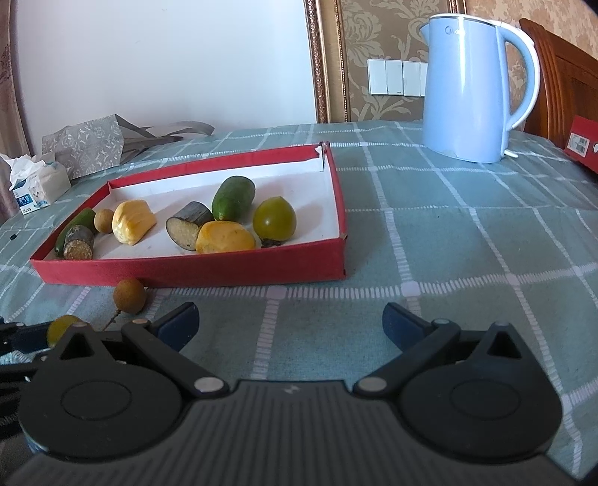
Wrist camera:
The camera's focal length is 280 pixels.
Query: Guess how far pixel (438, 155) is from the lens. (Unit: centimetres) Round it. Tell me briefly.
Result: About 38cm from the camera.
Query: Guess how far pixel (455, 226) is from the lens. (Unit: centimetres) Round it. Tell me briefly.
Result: About 22cm from the camera.
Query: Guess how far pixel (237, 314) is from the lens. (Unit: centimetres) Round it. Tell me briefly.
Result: About 18cm from the camera.
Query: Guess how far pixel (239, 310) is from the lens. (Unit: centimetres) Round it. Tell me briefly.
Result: About 18cm from the camera.
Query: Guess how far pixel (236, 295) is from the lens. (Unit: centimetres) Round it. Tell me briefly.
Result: About 19cm from the camera.
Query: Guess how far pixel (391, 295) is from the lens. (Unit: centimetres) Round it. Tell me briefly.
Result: About 17cm from the camera.
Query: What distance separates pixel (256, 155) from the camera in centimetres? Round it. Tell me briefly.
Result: 33cm from the camera.
